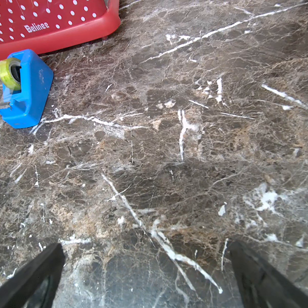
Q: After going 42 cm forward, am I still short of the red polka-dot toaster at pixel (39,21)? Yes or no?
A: No
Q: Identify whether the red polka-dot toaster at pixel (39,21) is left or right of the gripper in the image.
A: left
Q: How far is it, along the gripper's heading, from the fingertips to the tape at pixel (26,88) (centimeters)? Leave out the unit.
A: 22.3
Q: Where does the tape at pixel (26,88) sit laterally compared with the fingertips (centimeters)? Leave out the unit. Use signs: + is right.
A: -19.4
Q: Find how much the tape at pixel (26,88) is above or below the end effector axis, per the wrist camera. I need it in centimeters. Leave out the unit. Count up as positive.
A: 5.2
